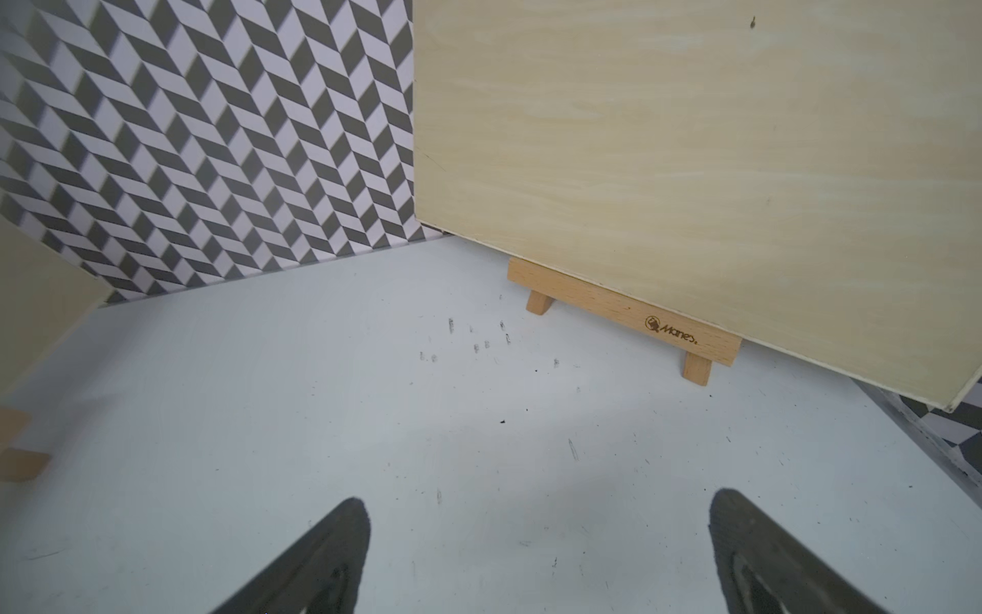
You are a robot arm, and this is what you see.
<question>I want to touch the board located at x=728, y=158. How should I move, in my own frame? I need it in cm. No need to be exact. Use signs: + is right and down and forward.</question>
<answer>13, -7, 17</answer>
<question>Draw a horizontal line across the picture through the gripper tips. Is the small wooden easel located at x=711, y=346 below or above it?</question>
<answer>above</answer>
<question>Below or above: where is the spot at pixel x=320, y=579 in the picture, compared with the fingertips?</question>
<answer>below</answer>
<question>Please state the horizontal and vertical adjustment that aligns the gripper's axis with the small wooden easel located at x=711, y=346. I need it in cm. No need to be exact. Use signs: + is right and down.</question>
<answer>14, 4</answer>
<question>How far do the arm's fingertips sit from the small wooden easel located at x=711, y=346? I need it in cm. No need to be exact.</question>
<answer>21</answer>
